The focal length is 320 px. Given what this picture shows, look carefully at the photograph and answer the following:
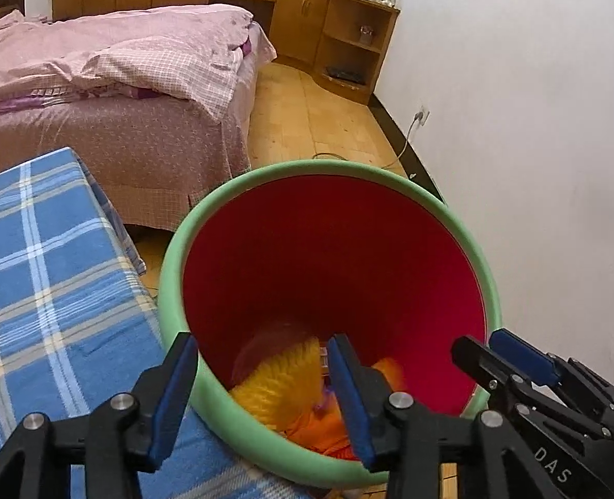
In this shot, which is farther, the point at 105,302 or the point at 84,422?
the point at 105,302

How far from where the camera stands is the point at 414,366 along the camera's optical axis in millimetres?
290

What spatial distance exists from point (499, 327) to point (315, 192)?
0.189 m

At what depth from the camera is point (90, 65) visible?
50.6 cm

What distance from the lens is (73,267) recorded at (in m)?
0.173

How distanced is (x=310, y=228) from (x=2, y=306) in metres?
0.266

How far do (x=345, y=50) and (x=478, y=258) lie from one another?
2506 millimetres

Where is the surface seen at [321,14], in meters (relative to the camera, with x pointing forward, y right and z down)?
(2.105, 0.188, -1.936)

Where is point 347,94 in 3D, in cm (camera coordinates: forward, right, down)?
(220.4, 33.3, -117.0)

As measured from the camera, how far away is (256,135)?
4.905ft

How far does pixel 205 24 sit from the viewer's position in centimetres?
100.3

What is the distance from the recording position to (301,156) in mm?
1442

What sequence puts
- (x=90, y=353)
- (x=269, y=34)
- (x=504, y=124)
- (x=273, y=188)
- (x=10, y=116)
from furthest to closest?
1. (x=269, y=34)
2. (x=504, y=124)
3. (x=10, y=116)
4. (x=273, y=188)
5. (x=90, y=353)

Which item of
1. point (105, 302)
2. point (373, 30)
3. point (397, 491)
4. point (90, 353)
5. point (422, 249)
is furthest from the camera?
point (373, 30)

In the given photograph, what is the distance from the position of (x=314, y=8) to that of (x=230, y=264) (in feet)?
8.929

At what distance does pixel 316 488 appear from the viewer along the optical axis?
0.125 m

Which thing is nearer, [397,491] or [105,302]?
[397,491]

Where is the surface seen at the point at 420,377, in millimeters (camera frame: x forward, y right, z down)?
(272, 111, 119)

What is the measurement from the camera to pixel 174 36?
0.717m

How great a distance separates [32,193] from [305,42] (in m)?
2.751

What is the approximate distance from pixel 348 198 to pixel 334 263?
0.249 ft

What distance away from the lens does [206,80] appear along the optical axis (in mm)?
593
